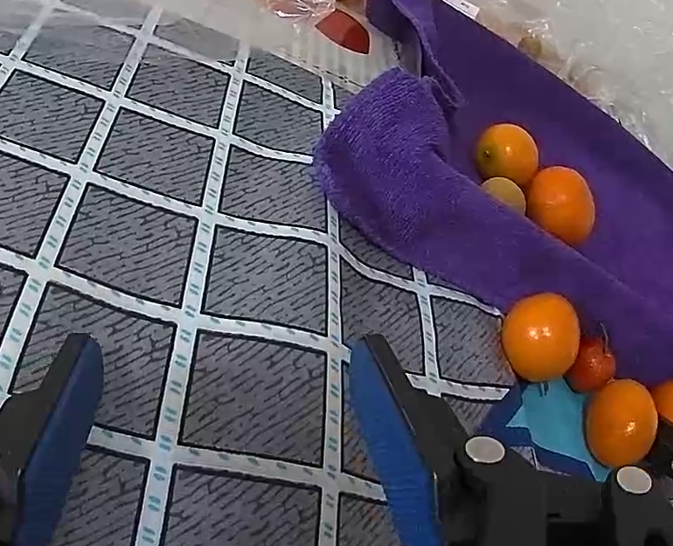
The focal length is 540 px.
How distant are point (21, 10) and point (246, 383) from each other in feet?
0.545

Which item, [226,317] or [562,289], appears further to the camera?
[562,289]

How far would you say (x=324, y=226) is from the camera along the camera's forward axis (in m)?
0.180

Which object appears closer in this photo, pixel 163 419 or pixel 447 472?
pixel 447 472

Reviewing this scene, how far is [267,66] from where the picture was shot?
0.221 meters

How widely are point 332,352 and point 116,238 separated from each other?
0.231 ft

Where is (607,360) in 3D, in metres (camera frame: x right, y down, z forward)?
(0.113, 0.038, 0.202)

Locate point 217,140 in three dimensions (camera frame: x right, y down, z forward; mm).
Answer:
(-42, -48, 186)

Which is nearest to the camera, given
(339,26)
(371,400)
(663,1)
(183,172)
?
(371,400)

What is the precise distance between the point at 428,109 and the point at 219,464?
0.446 ft

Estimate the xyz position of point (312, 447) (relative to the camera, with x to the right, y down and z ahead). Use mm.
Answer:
(-5, 45, 135)

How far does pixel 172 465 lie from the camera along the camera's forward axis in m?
0.117

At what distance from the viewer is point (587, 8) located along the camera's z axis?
0.392m

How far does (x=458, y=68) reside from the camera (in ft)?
1.043

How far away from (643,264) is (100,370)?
326 mm

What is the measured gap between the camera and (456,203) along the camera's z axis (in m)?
0.184

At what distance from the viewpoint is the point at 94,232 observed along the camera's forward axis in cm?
14.2

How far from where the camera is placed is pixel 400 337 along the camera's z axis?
0.179 m

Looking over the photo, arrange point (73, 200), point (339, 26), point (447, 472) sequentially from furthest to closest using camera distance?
1. point (339, 26)
2. point (73, 200)
3. point (447, 472)

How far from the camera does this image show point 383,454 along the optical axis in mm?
98

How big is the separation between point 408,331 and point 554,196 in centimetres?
11.0
